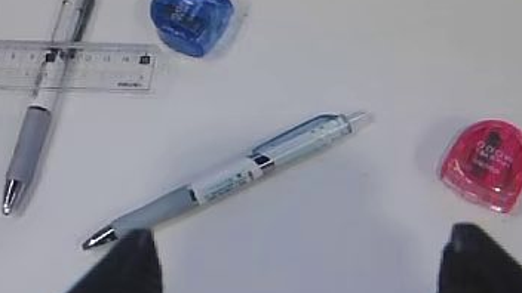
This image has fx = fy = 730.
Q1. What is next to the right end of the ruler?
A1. A small translucent blue object is next to the right end of the ruler.

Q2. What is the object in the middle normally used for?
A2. It is a pen, normally used for writing.

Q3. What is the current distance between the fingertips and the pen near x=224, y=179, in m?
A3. About 0.230 m.

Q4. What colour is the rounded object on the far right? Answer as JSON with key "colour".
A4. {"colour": "pinkish red"}

